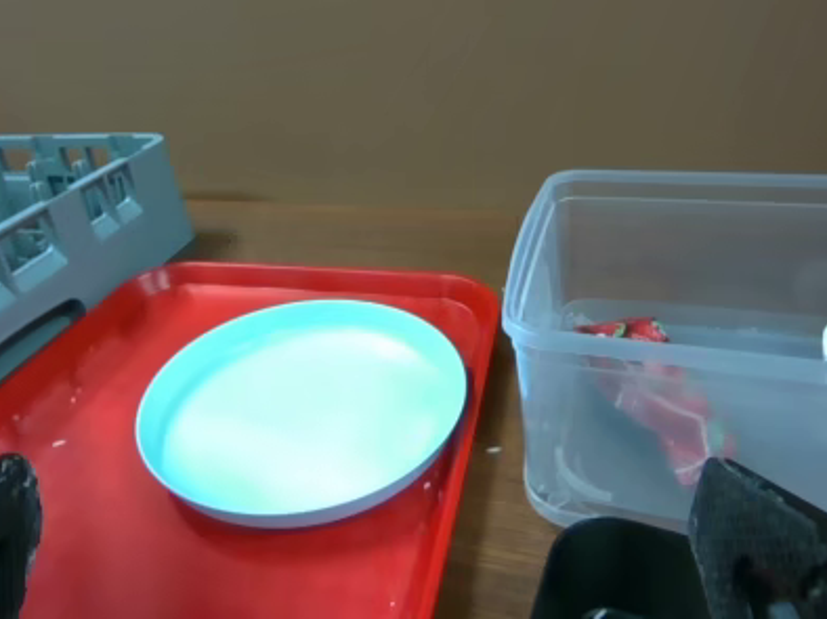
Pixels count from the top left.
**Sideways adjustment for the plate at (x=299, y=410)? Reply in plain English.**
Just about 40 mm to the left.

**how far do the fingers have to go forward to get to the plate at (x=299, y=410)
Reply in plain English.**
246 mm or so.

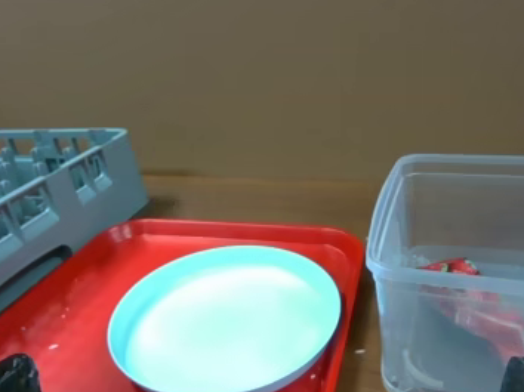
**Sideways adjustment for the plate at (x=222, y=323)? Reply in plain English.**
Just about 40 mm to the left.

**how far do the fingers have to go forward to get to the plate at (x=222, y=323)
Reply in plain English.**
246 mm or so.

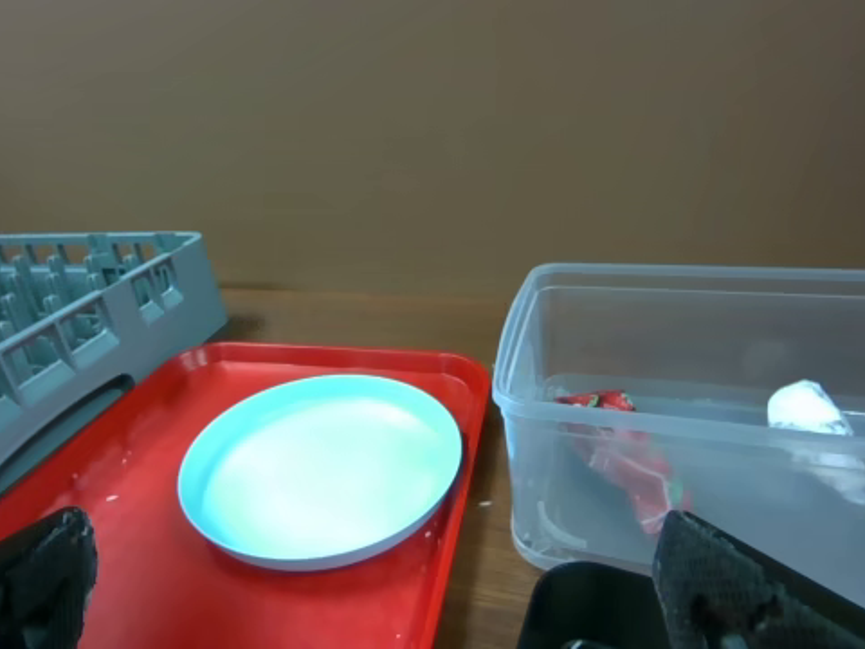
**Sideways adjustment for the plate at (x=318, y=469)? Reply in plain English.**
Just about 40 mm to the left.

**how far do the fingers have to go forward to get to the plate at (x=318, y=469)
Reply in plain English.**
246 mm or so.

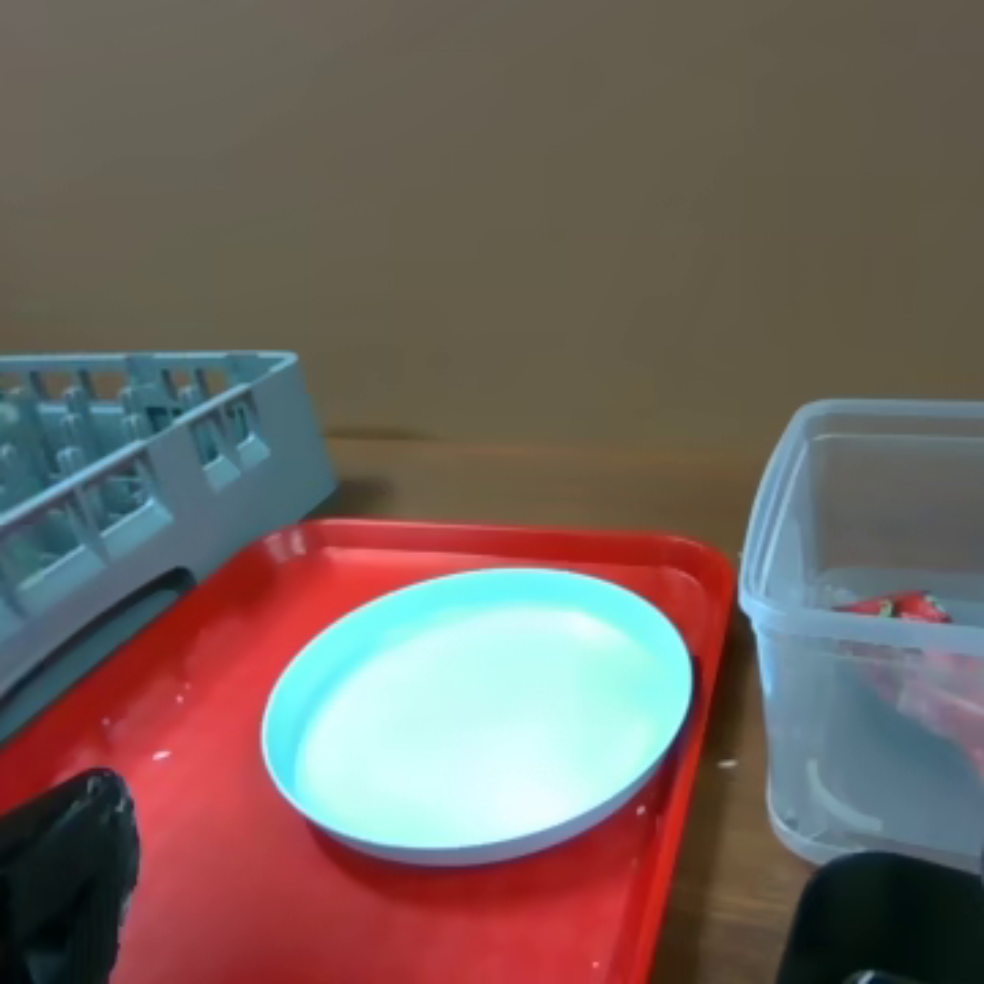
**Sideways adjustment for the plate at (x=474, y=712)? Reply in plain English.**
Just about 40 mm to the left.

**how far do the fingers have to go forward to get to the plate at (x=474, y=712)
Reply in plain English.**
246 mm or so.

